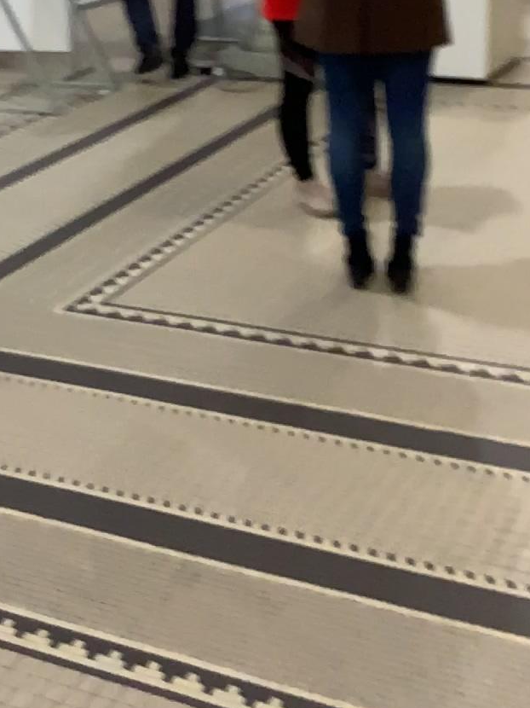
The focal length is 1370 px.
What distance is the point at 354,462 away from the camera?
128 inches

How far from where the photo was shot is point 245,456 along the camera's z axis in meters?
3.29

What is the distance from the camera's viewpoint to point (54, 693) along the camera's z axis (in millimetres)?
2501

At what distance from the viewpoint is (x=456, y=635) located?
2.63 m

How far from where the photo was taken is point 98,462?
3.27m

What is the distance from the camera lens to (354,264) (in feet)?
14.2

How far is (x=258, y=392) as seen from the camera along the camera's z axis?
362cm

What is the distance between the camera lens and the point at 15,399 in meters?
3.60
